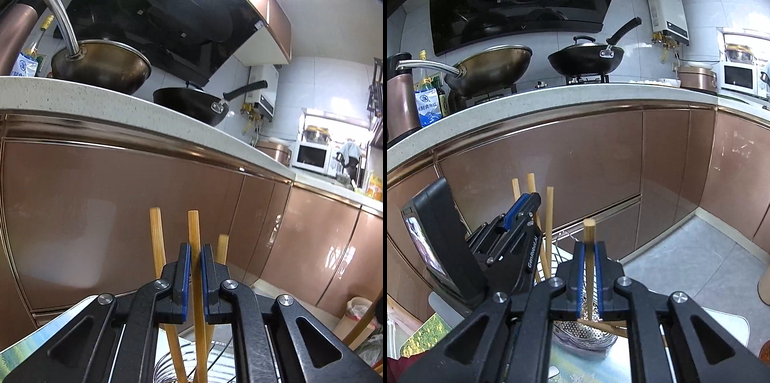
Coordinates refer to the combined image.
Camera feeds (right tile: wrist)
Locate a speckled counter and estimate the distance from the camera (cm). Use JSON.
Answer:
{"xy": [533, 97], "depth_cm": 33.9}

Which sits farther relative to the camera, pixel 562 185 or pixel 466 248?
pixel 562 185

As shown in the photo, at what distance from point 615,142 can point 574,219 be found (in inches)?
10.28

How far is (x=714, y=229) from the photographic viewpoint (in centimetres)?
92.5

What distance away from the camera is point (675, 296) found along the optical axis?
0.057 m

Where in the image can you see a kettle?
(395,97)

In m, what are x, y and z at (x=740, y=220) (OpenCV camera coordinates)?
(0.947, 0.164, 0.730)

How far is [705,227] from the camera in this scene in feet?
3.152

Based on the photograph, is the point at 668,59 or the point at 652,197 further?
the point at 668,59

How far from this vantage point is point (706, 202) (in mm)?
952

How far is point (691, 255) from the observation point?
0.817m

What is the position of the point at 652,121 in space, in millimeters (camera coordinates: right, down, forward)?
(238, -233, 522)

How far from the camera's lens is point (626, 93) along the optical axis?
42.8 centimetres

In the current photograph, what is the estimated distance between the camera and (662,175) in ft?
2.184

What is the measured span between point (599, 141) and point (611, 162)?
7.9cm

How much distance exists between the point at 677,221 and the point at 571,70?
95.0cm

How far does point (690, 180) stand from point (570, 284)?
93.4cm

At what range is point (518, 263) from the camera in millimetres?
117

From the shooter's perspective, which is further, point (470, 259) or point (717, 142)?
point (717, 142)
